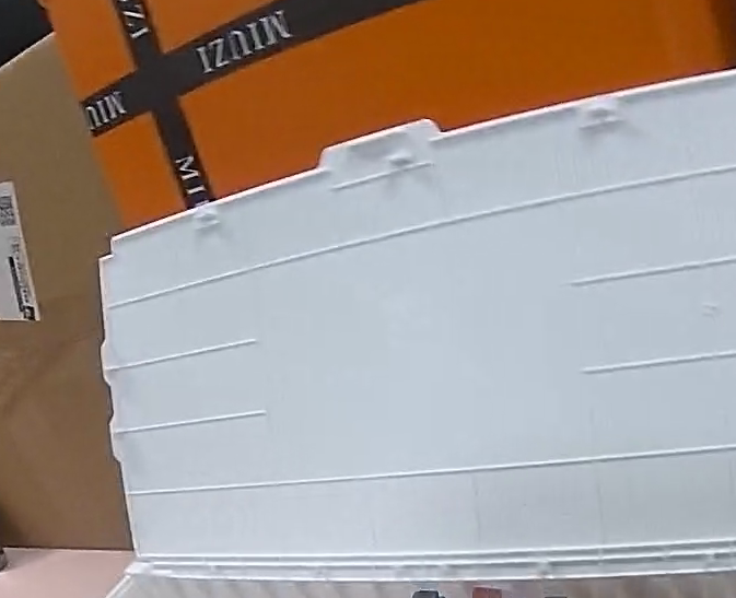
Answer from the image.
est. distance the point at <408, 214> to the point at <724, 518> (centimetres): 10.0
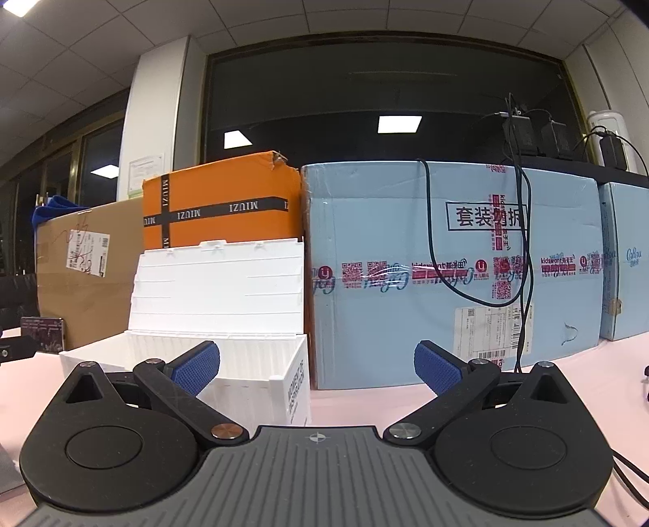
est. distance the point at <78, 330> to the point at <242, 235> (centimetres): 44.0
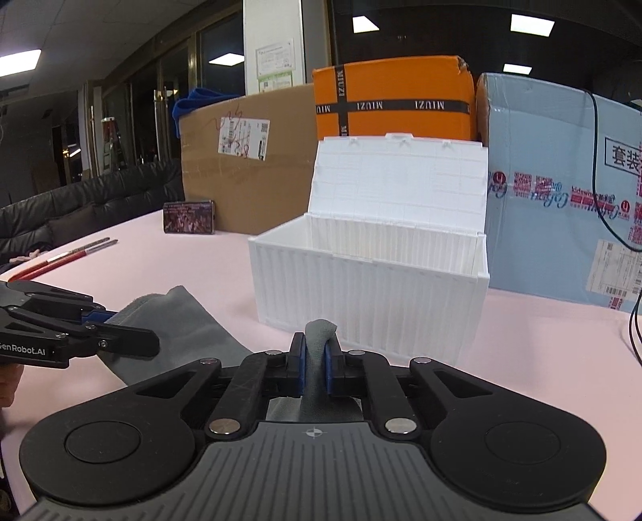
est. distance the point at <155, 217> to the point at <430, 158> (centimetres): 86.7
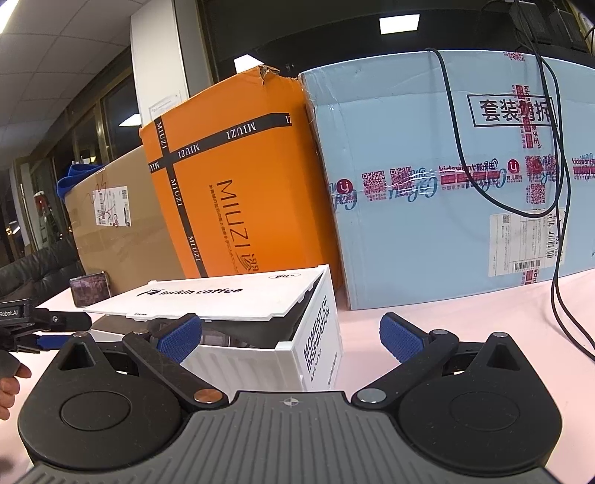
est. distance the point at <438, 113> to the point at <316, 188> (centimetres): 15.8
